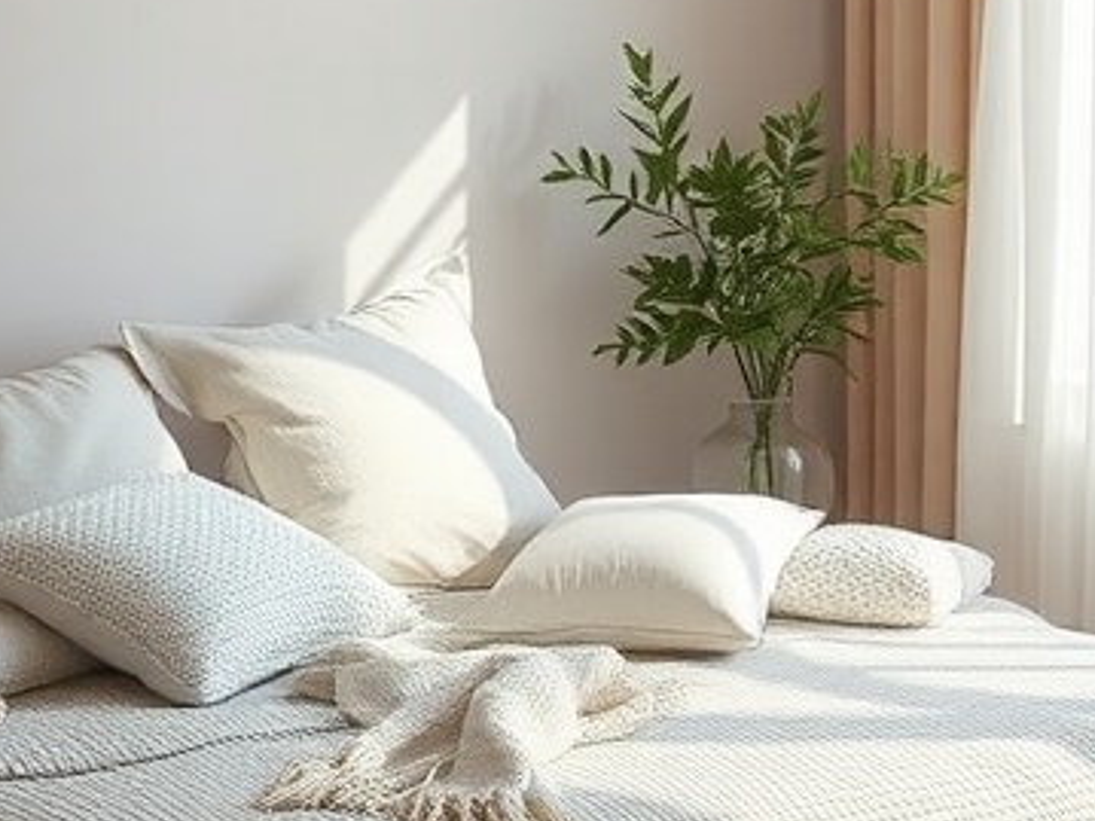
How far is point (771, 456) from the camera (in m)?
4.82
